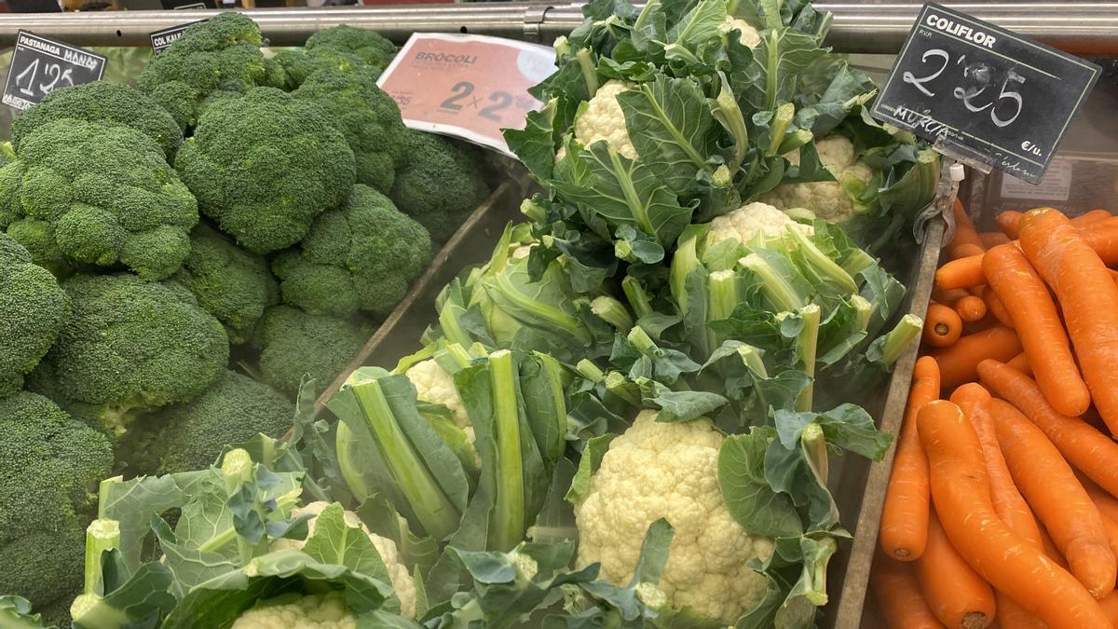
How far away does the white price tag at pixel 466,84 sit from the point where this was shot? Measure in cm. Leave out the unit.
125.9
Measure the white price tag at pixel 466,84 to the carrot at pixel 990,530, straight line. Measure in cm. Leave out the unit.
76.1
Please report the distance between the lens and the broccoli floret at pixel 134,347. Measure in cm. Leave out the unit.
92.3
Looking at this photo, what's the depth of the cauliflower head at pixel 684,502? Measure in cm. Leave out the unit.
73.7
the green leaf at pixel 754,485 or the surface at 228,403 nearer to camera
green leaf at pixel 754,485
